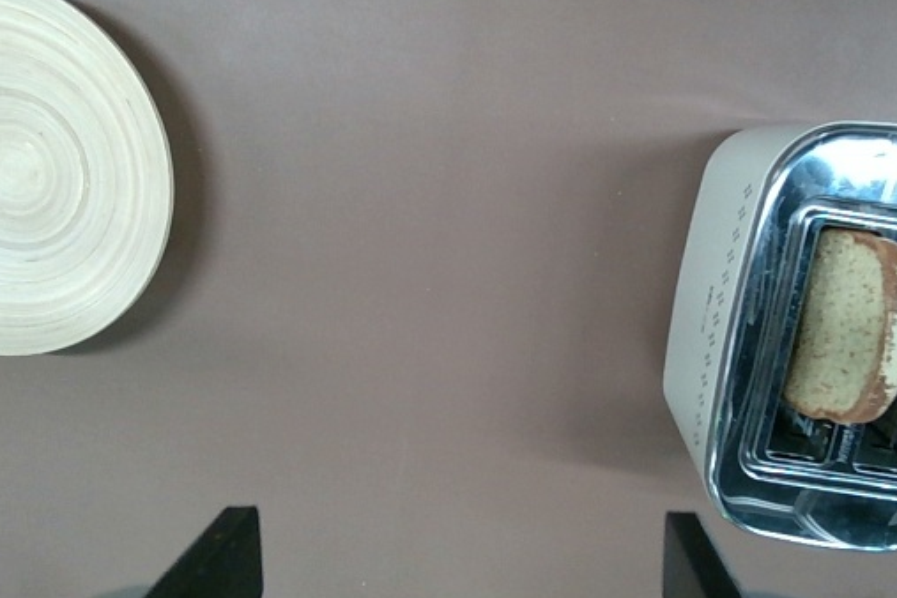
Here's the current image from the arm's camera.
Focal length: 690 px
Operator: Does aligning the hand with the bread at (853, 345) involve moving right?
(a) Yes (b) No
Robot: a
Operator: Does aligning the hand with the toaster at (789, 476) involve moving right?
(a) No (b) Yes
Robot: b
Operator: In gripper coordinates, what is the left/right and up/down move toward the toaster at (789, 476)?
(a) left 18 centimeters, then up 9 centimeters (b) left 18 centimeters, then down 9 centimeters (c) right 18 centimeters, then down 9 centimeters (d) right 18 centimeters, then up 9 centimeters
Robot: c
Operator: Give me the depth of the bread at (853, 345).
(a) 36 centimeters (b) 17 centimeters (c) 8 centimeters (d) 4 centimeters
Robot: a
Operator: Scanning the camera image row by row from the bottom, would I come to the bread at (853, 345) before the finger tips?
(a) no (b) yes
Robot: a
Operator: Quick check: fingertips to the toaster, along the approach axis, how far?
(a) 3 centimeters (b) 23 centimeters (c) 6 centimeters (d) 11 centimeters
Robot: b
